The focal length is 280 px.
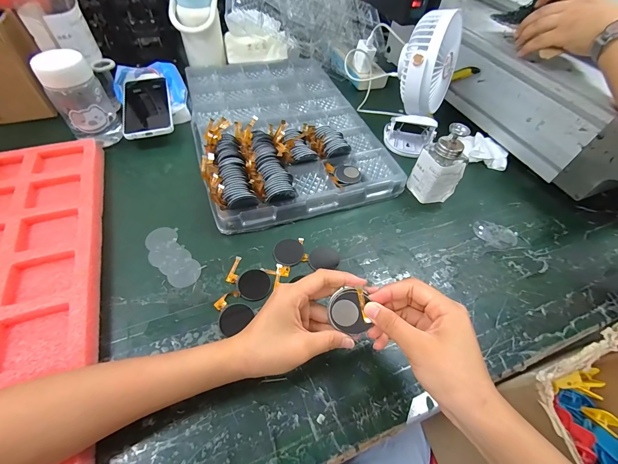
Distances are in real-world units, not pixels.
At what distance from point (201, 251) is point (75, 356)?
0.532 ft

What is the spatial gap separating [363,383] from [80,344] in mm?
283

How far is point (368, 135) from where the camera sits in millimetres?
528

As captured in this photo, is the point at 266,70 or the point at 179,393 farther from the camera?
the point at 266,70

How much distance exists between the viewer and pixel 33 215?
363 millimetres

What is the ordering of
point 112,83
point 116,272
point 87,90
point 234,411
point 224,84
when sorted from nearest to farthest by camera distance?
point 234,411 → point 116,272 → point 87,90 → point 112,83 → point 224,84

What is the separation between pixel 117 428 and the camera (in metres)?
0.230

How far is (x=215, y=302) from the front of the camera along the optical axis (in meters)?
0.336

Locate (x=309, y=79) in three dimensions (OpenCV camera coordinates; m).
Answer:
(0.001, -0.349, 0.647)

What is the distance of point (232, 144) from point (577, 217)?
0.567 m

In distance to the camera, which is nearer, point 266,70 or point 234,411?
point 234,411

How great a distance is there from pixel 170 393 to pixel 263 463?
10.7 centimetres

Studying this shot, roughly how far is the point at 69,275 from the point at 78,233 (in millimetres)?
54

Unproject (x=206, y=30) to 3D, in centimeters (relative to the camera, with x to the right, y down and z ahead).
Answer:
(-20.7, -40.8, 57.4)

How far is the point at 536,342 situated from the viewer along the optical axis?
0.332 meters

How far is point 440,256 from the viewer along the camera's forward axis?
401 mm

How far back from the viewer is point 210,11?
55.7cm

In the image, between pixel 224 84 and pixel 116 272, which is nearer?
pixel 116 272

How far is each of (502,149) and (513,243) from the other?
214 millimetres

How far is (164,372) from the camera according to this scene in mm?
230

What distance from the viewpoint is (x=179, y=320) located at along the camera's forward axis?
322 millimetres

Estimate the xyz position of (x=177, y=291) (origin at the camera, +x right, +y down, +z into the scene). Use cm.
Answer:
(-15.9, 7.2, 34.1)

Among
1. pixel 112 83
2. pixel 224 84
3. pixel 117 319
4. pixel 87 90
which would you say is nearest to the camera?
pixel 117 319
